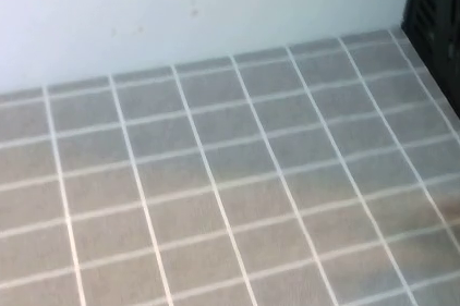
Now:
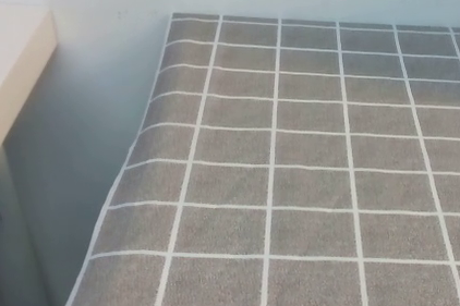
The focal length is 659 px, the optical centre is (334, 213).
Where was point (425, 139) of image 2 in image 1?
[161, 251]
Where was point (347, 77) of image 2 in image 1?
[66, 178]
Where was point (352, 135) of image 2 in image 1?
[82, 268]
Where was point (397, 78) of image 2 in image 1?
[123, 163]
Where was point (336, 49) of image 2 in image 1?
[48, 134]
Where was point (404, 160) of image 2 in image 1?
[142, 288]
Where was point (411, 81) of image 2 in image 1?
[139, 163]
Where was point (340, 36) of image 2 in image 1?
[51, 111]
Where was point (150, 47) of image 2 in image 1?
out of view
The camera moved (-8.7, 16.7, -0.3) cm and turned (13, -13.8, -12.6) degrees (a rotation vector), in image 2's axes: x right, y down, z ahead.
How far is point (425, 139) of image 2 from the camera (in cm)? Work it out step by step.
In image 1: (161, 251)
Lens distortion: small
With the camera's turn undone = (161, 251) rotated by (-13, 13.8, 12.6) degrees = (299, 379)
Parallax in y = 379 - 139 = 240 px
Pixels from centre = 379 - 213 = 166 px
Depth = (focal length · move down - pixels from centre · move ahead) / parallax = (659 · 16.7 - 166 · (-0.3)) / 240 = (11005.3 - (-49.8)) / 240 = 11055.1 / 240 = 46.1 cm
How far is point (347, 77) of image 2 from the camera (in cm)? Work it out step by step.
In image 1: (66, 178)
Lens distortion: small
With the camera's turn undone = (66, 178) rotated by (-13, 13.8, 12.6) degrees = (233, 288)
Parallax in y = 288 - 77 = 211 px
Pixels from centre = 288 - 213 = 75 px
Depth = (focal length · move down - pixels from centre · move ahead) / parallax = (659 · 16.7 - 75 · (-0.3)) / 211 = (11005.3 - (-22.5)) / 211 = 11027.8 / 211 = 52.3 cm
